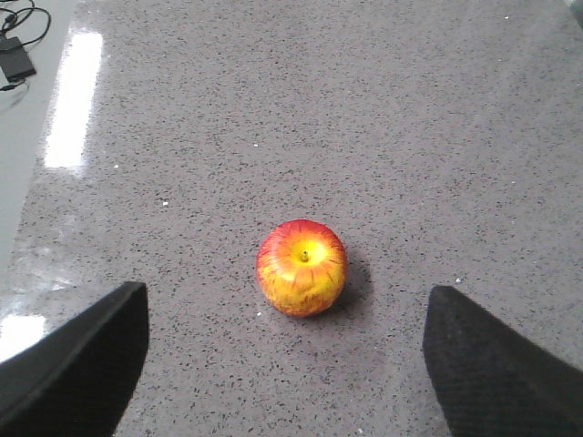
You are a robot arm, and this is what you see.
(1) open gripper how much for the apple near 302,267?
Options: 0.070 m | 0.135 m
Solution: 0.070 m
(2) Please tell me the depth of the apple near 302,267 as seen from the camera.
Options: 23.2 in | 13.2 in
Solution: 13.2 in
